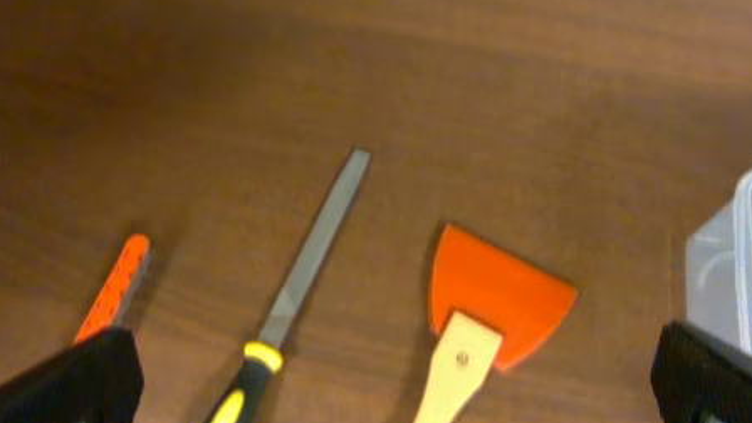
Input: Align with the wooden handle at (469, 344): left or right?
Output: Right.
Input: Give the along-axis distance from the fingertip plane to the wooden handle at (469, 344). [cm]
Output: 18.7 cm.
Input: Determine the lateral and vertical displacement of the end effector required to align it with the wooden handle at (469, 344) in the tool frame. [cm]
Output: Right by 4.3 cm / down by 18.4 cm.
